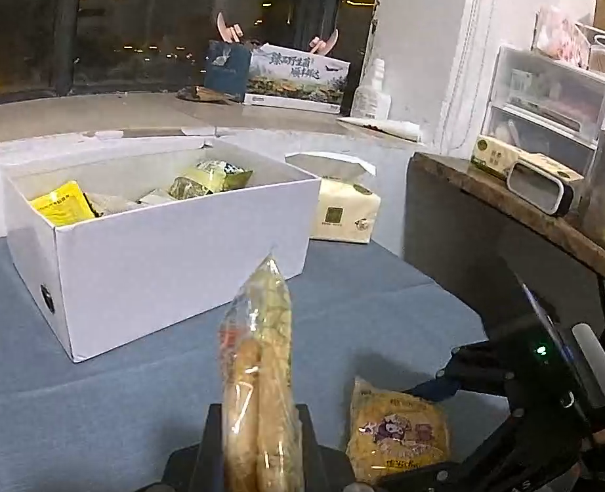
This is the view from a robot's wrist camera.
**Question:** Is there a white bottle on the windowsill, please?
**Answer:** Yes, there is

**Question:** Is the spot at 594,265 less than 90 cm out from the lens?
**Answer:** Yep

**Question:** What's the distance to the blue table at 56,422 from the camera position? A rough figure will do.
**Answer:** Maybe 22 cm.

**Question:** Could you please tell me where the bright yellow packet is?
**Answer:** In the white box

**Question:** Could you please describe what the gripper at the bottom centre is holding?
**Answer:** A clear-wrapped packet of long, golden-brown food

